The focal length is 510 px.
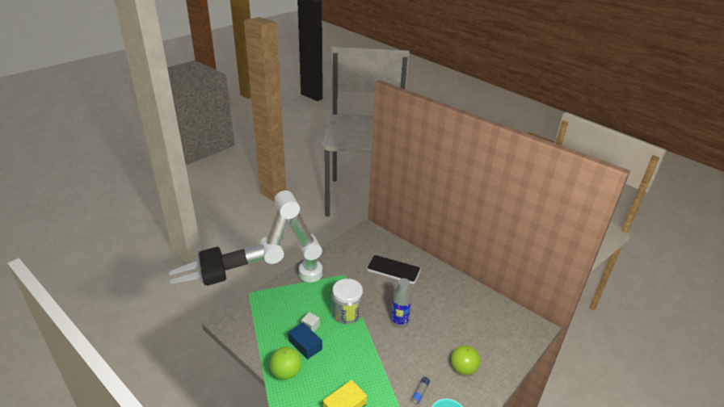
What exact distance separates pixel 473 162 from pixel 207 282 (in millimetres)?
794

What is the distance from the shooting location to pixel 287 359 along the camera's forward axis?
1.220m

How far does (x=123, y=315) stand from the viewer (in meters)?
2.250

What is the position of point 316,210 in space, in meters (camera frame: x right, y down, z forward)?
(-0.266, 0.040, 2.954)

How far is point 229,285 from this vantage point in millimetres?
2426

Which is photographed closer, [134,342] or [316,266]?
[316,266]

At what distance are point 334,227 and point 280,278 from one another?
1285mm

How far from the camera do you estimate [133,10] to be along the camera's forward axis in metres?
1.834

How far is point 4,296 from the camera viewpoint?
2315 millimetres

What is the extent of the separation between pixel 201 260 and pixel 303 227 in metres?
0.287

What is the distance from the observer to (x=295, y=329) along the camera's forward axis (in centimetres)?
133.8

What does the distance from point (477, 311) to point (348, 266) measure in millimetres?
416

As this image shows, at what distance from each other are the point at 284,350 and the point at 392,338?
0.303 metres

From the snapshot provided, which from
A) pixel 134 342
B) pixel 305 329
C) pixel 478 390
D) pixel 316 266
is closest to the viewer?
pixel 478 390

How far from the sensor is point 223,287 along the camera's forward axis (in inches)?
95.12

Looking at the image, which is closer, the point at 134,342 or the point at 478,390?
the point at 478,390

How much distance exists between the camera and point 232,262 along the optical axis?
4.495 ft

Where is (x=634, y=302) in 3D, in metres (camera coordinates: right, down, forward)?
(1.305, 0.474, 2.430)

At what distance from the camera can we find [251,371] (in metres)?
1.284

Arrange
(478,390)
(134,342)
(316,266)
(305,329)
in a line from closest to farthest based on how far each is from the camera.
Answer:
(478,390) < (305,329) < (316,266) < (134,342)

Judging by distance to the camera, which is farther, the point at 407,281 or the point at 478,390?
the point at 407,281

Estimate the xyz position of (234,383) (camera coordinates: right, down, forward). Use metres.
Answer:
(-0.498, 0.704, 1.987)

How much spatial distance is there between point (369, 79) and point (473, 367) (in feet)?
6.362
